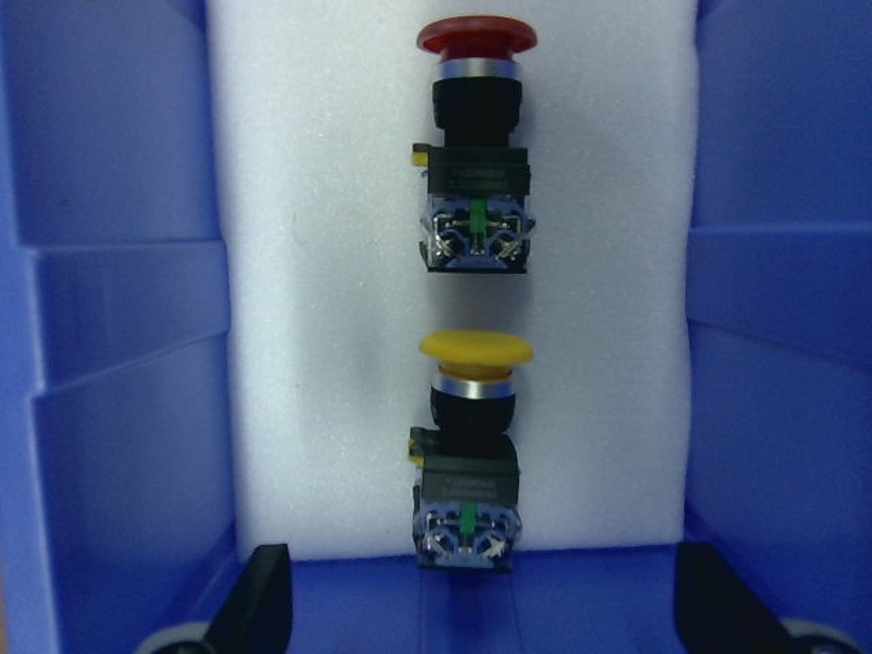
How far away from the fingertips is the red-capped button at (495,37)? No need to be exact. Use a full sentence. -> The straight-line distance between the gripper tips and the red-capped button at (495,37) is 15 centimeters.
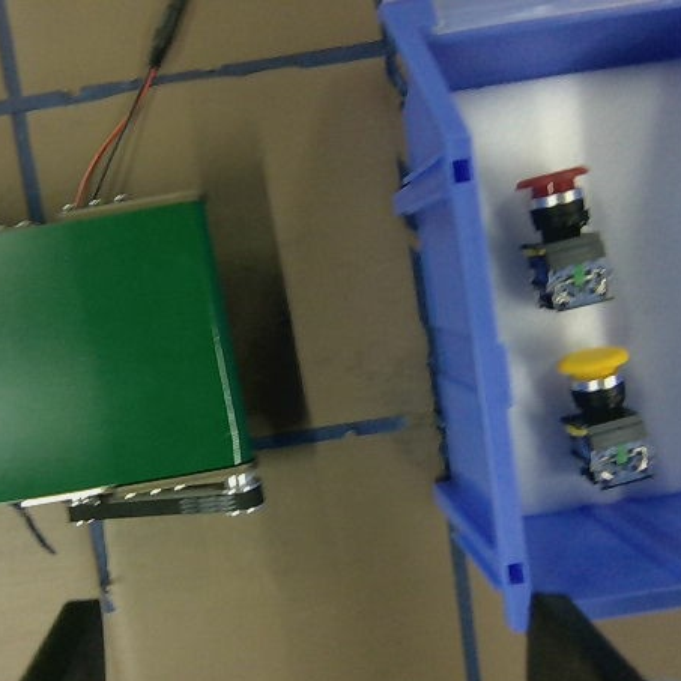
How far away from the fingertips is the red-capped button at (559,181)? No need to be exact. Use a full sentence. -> The straight-line distance between the gripper tips and the red-capped button at (559,181) is 31 centimeters.
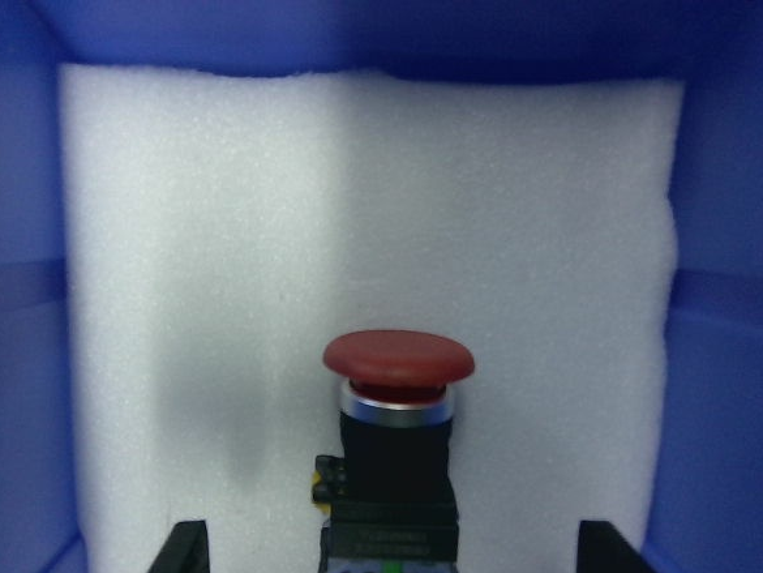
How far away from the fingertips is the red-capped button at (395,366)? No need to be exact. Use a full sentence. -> The straight-line distance between the gripper tips and the red-capped button at (395,366) is 5 centimeters.
